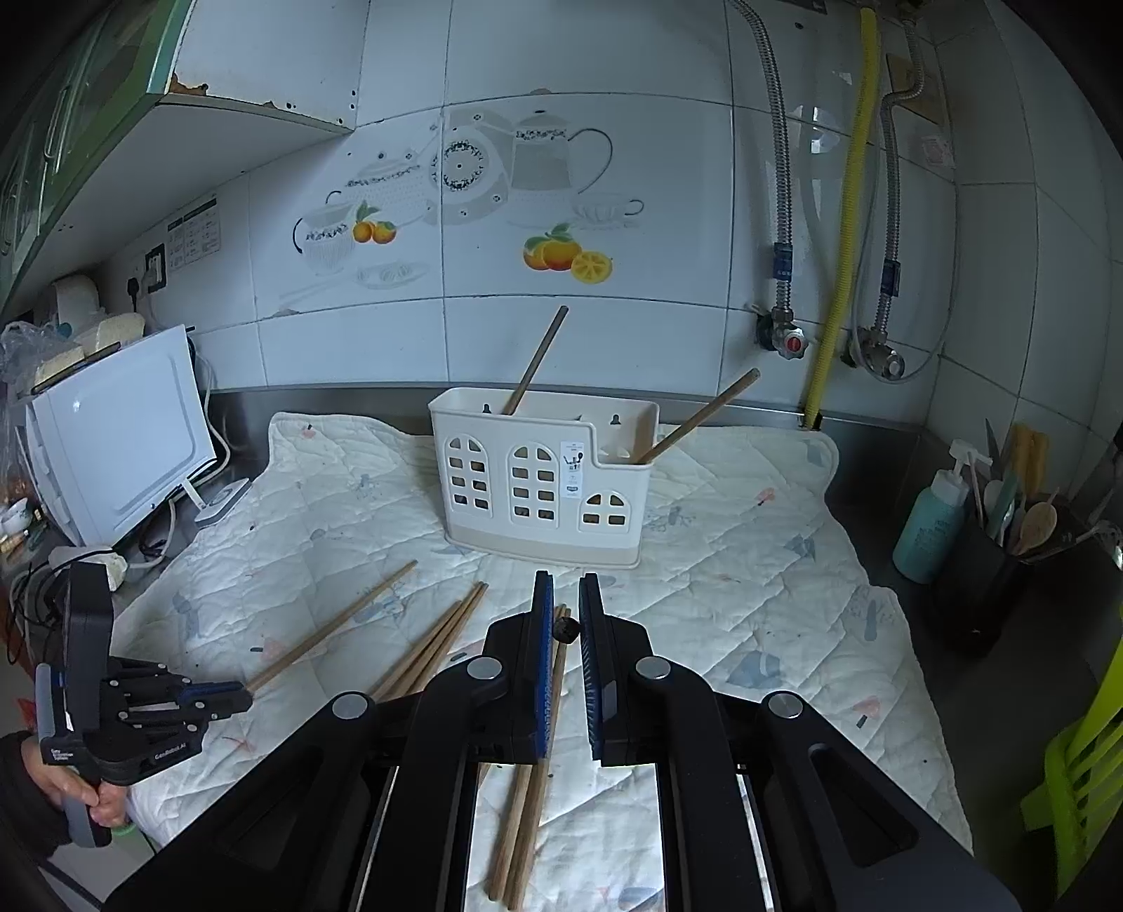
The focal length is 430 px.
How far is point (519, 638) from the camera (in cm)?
8.8
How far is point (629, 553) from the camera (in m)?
0.391
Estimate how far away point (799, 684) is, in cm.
26.3
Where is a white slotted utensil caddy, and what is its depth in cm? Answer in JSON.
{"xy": [540, 483], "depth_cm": 36.5}
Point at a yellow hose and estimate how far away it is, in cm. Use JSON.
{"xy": [816, 393], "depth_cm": 44.8}
